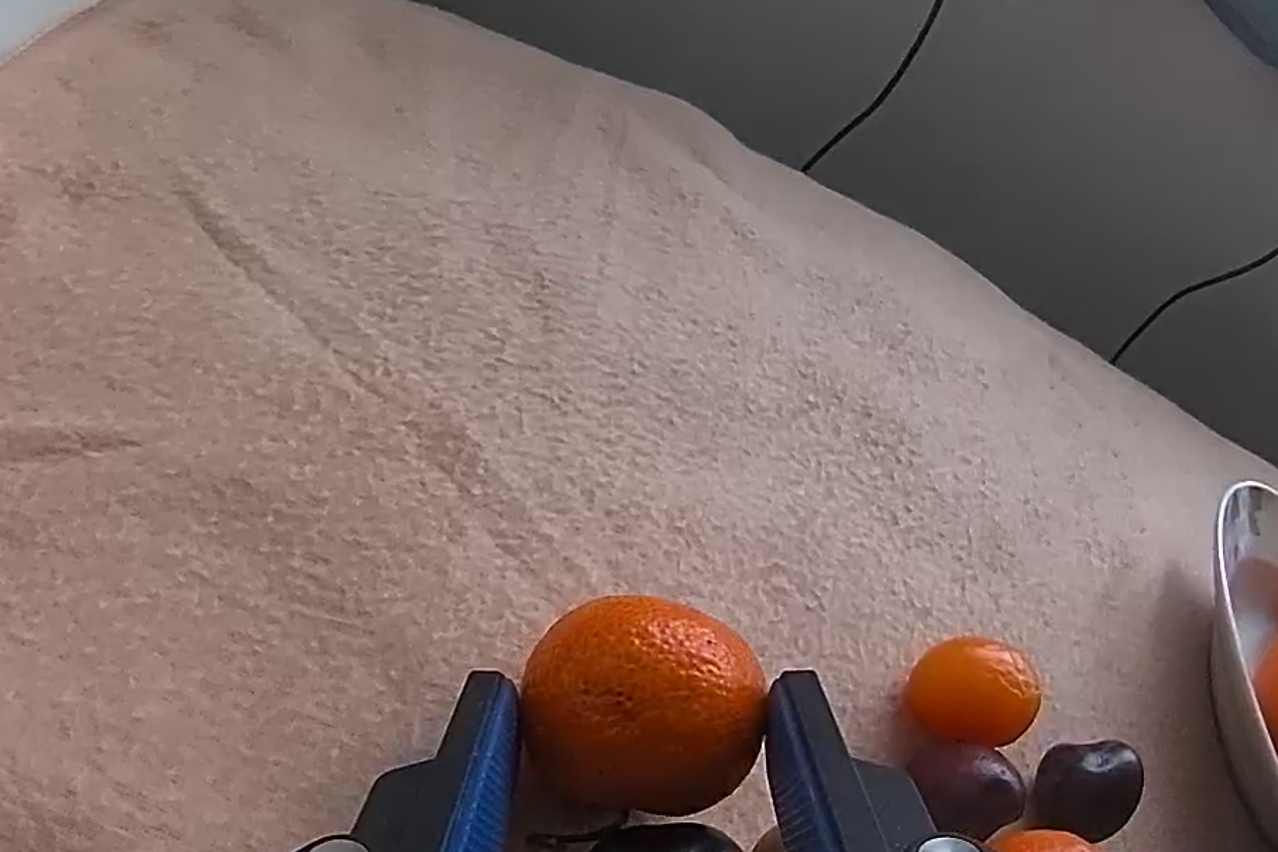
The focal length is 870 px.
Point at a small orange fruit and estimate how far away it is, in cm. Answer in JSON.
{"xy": [641, 696], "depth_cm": 11.2}
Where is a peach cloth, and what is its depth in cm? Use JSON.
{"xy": [224, 384], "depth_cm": 14.3}
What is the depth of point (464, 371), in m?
0.17
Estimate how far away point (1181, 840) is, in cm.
18.5
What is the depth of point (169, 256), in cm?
15.3
